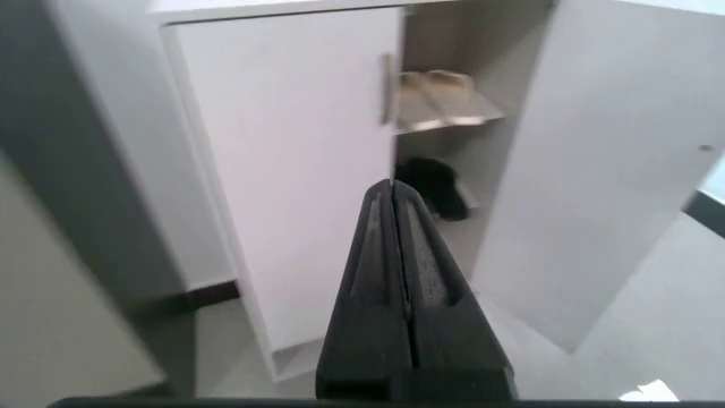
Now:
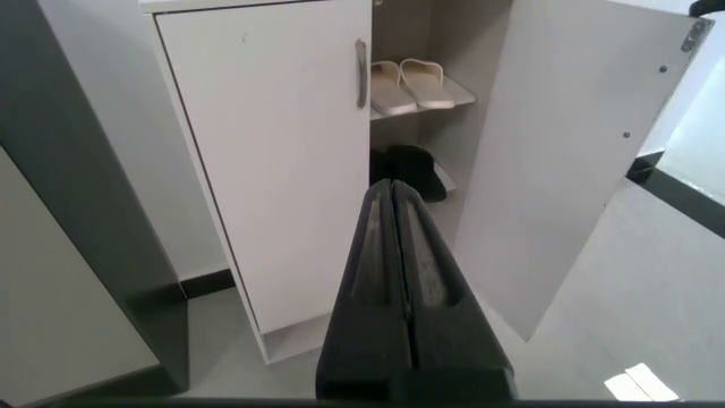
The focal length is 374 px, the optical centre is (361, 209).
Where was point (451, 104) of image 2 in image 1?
[479, 120]
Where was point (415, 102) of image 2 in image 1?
[440, 118]
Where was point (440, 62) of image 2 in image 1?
[469, 74]
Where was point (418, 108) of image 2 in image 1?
[444, 124]
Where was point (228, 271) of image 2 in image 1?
[235, 281]
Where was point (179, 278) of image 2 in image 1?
[188, 287]
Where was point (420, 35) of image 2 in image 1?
[448, 46]
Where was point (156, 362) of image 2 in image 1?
[162, 376]
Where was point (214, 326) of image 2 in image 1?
[222, 338]
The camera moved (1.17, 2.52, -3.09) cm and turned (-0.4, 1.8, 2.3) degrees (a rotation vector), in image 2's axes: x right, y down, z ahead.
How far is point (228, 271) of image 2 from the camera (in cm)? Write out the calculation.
Match in image 1: (235, 281)
Lens distortion: small
Without the rotation = (235, 281) rotated by (0.4, -1.8, -2.3) degrees = (225, 284)
Shift in y = 284 - 271 = 13 px
Pixels from centre = 284 - 209 = 75 px
Depth = (focal length * move down - pixels from centre * move ahead) / shift = (374 * 2.52 - 75 * (-3.09)) / 13 = (942.48 - (-231.75)) / 13 = 1174.23 / 13 = 90.3 cm
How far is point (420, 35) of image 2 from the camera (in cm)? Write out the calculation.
Match in image 1: (448, 46)
Lens distortion: small
Without the rotation = (448, 46) rotated by (0.4, -1.8, -2.3) degrees = (429, 41)
Shift in x = 429 - 420 = 9 px, too small to triangulate
Depth ~ 72.7 cm
